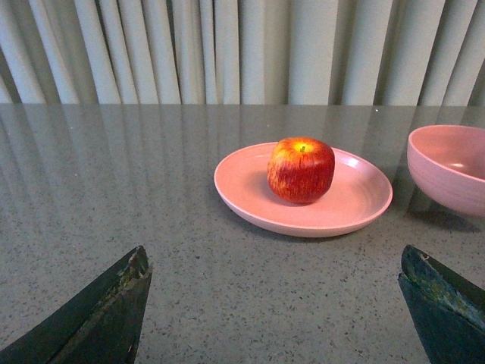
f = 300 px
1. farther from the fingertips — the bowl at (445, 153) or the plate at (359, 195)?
bowl
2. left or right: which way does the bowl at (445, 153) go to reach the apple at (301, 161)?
left
